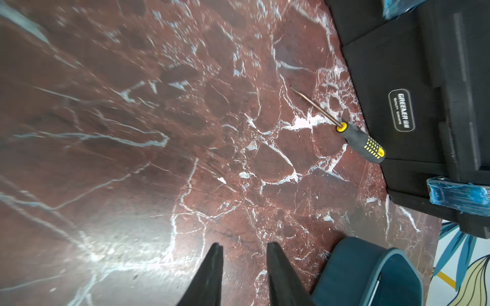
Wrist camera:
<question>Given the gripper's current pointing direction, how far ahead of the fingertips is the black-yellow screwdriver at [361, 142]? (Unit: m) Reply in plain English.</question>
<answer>For the fingertips to be even with the black-yellow screwdriver at [361, 142], the arm must advance 0.165m.</answer>
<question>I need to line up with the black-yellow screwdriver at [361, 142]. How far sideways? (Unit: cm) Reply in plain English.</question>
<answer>In the left-right direction, the black-yellow screwdriver at [361, 142] is displaced from the claw by 17.0cm right.</answer>
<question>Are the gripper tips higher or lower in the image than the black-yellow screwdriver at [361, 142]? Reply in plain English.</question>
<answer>The gripper tips are lower in the image.</answer>
